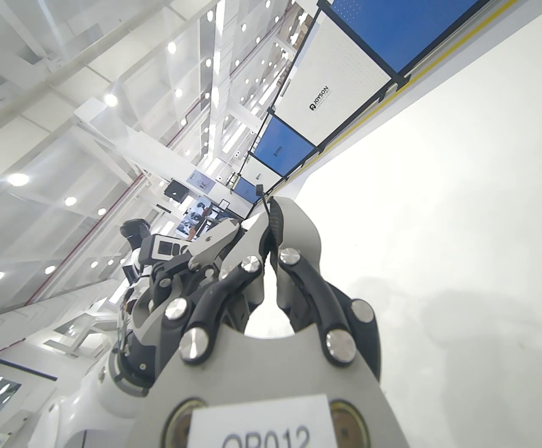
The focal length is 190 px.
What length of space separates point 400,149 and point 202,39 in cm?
526.0

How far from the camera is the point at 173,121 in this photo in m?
4.482

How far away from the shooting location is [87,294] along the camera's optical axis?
4546mm

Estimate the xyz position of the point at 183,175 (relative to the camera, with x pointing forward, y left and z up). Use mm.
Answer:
(3443, 1857, 626)

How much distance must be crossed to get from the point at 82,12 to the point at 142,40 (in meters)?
0.679

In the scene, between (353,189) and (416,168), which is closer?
(416,168)

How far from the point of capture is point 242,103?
17.570 ft

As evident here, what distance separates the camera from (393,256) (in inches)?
8.70

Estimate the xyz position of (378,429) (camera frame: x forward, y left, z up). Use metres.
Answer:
(0.043, -0.022, -0.050)

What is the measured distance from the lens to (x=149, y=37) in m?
2.953

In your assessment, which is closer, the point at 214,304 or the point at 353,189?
the point at 214,304

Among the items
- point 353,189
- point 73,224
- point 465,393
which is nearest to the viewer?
point 465,393

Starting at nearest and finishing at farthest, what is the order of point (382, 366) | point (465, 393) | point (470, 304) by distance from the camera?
point (465, 393), point (470, 304), point (382, 366)

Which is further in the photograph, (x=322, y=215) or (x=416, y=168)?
(x=322, y=215)

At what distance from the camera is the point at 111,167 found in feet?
12.343

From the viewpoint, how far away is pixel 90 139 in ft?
10.288

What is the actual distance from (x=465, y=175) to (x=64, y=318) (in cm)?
678.7

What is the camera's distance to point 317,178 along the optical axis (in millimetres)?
591

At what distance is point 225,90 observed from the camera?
493.2cm

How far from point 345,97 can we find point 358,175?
6.316 feet

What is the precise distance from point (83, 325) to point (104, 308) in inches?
16.89

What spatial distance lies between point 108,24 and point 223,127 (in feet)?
9.571

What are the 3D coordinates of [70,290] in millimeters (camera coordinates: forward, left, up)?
(4343, 4958, -1875)
